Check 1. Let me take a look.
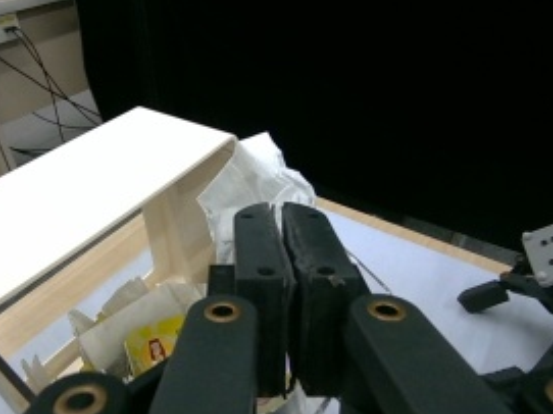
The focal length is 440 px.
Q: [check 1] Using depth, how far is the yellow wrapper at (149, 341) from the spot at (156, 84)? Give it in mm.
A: About 1285 millimetres
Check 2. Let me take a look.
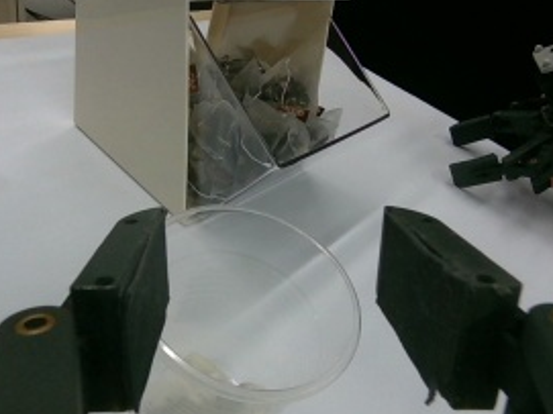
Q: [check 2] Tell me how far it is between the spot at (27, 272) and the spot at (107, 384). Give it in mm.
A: About 175 millimetres
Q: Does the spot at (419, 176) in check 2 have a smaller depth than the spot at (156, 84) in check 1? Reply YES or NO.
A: YES
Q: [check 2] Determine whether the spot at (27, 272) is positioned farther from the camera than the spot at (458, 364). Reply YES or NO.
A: YES
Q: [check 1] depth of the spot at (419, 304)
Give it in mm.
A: About 451 millimetres
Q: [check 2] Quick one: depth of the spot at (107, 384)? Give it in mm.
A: About 72 millimetres
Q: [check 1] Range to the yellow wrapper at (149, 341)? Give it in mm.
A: About 192 millimetres
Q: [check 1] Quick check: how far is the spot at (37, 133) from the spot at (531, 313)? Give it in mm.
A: About 2176 millimetres
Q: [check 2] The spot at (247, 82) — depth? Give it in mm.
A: About 300 millimetres
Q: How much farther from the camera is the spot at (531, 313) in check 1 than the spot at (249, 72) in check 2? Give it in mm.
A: 148 millimetres
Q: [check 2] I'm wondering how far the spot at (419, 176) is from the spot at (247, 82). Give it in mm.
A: About 199 millimetres
